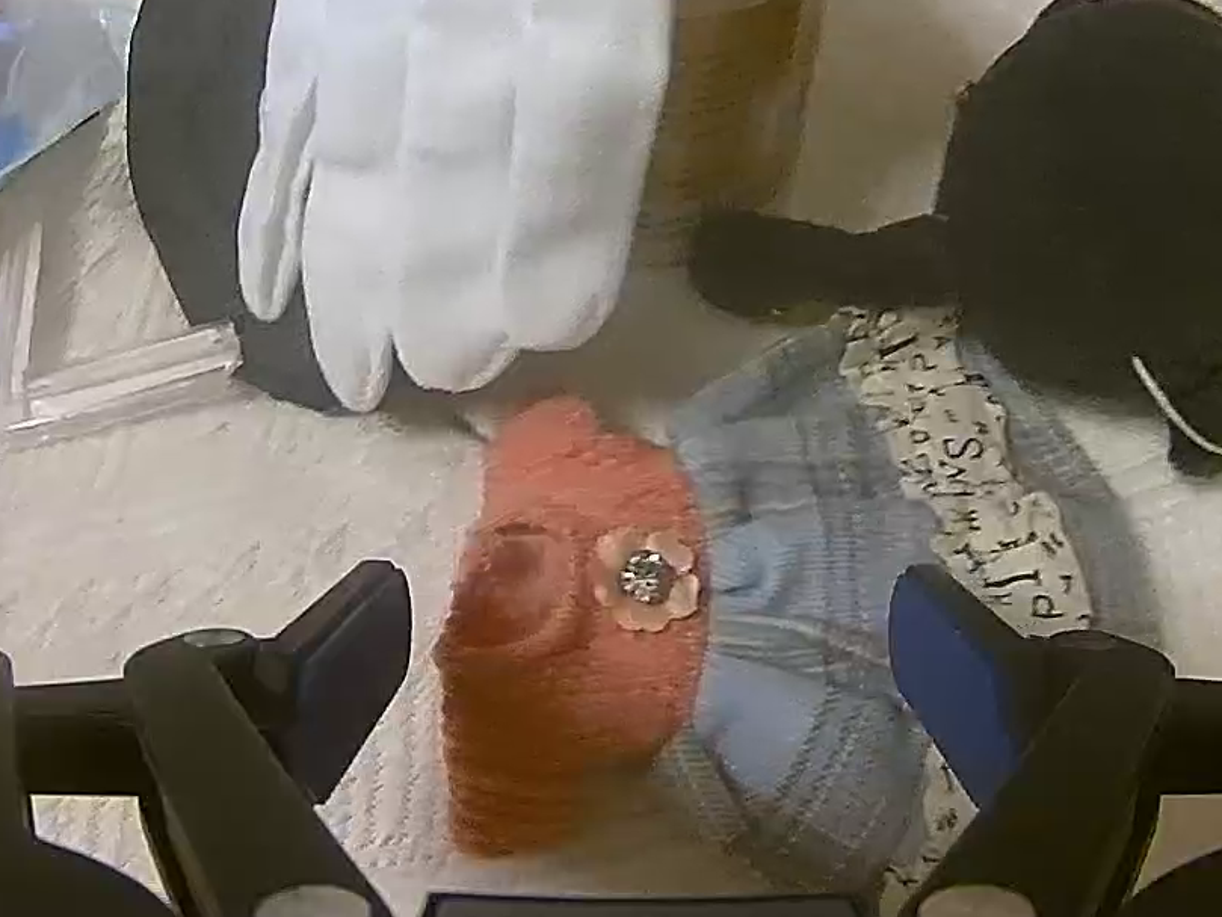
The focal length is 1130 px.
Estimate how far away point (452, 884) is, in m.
0.162
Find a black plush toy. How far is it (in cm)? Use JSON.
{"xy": [1101, 174], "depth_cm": 18.7}
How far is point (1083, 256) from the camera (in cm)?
18.9
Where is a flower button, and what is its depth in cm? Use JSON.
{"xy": [647, 580], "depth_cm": 17.4}
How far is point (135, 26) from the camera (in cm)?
23.7
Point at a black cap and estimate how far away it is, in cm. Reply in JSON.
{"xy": [210, 85], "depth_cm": 22.2}
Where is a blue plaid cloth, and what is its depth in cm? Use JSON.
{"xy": [827, 629], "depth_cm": 17.0}
